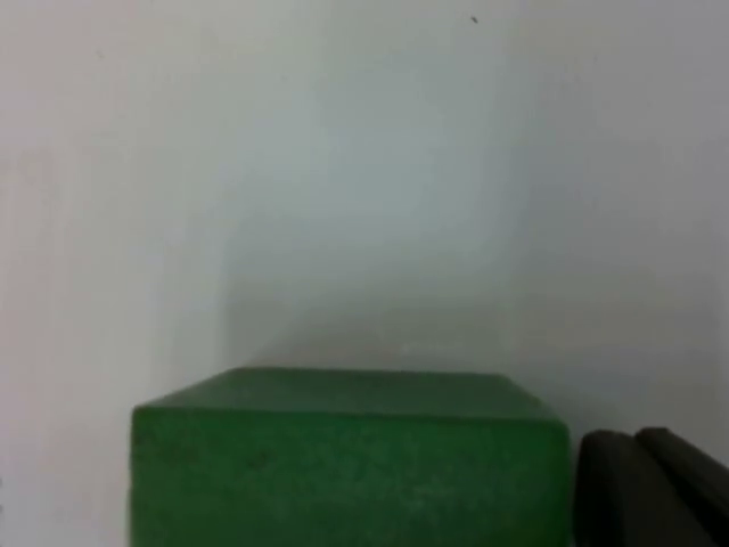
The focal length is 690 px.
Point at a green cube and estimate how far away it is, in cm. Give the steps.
Location: (254, 456)
Endpoints: (131, 457), (570, 457)
Span in the image = 570 - 131 = 439 px
Real span ~ 5.4 cm
Distance = focal length * real span / span in the image = 690 * 5.4 / 439 = 8.5 cm
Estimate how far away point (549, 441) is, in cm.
8.4
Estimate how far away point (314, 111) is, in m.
0.141
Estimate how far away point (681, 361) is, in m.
0.133
